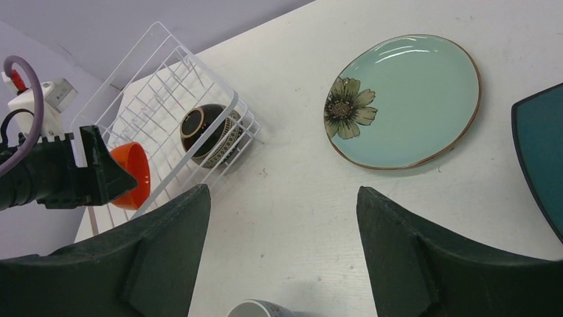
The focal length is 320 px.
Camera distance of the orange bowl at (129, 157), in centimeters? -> Roughly 49.8 cm
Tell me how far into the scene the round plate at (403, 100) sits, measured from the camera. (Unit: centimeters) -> Roughly 42.4 cm
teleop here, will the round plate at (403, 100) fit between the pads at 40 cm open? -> Yes
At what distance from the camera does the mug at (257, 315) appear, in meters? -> Roughly 0.344 m
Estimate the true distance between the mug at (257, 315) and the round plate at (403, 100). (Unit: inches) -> Roughly 12.4 in
